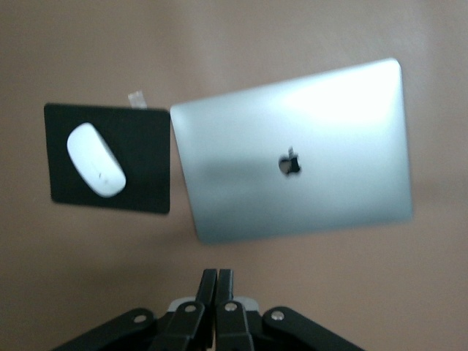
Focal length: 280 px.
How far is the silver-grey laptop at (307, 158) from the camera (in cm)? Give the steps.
True size ≈ 30.5 cm
Edges: (186, 184), (406, 137)
Size in pixels = √((406 − 186)² + (184 − 137)²) = 225 px
Distance = focal length × true size / size in pixels = 280 × 30.5 / 225 = 38.0 cm
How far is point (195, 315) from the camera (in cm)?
11.2
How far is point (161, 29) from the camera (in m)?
0.39
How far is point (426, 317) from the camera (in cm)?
41.0
